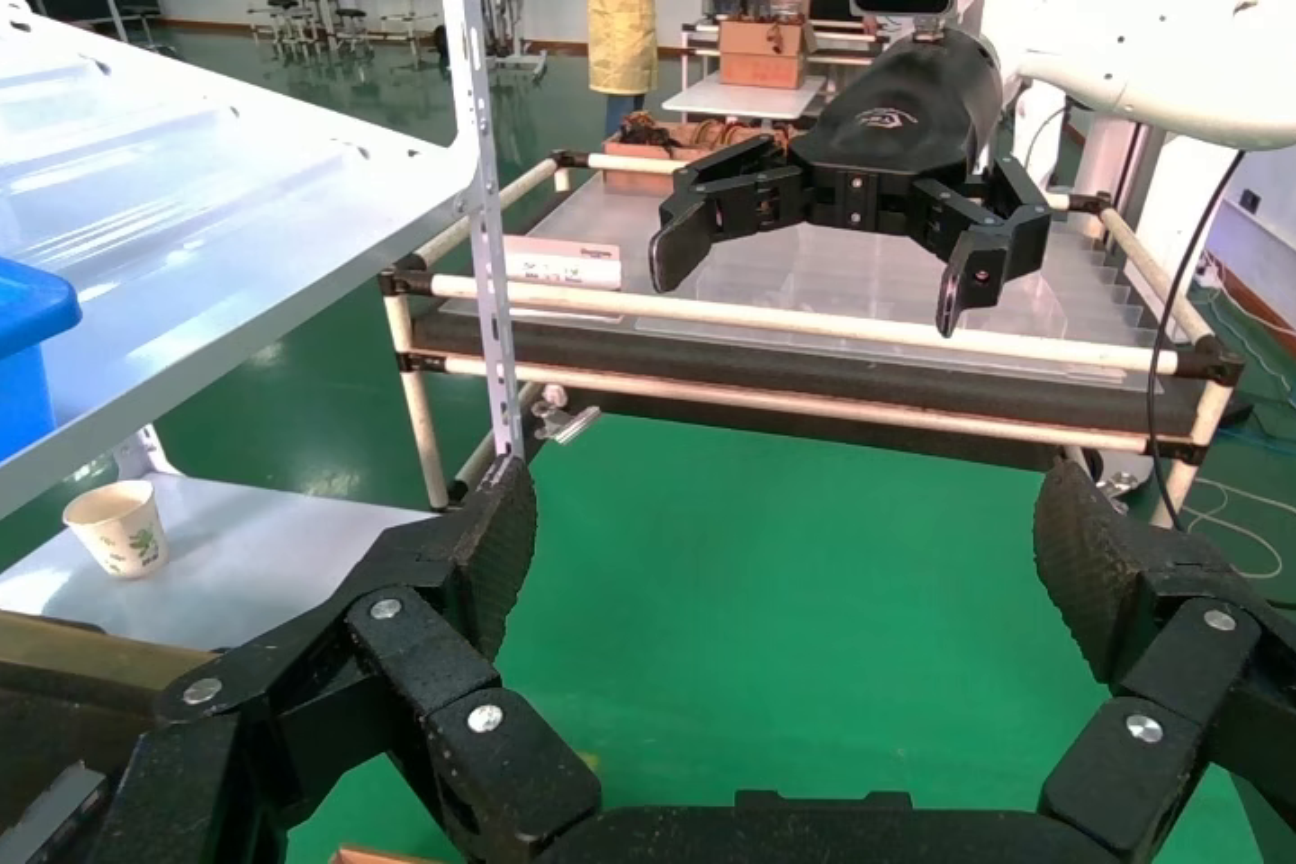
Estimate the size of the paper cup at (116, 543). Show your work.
True size ≈ 9.5 cm
Endpoints: (104, 486), (124, 576)
Size in the image = √((124 - 104)² + (576 - 486)²) = 92 px
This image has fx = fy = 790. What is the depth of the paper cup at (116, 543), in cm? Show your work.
Distance from the camera = focal length · true size / size in the image = 790 · 9.5 / 92 = 81.6 cm
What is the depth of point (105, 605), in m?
0.76
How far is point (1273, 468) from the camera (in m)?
2.20
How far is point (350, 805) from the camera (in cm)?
48.9
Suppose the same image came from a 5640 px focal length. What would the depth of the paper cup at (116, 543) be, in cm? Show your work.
Distance from the camera = focal length · true size / size in the image = 5640 · 9.5 / 92 = 582.4 cm
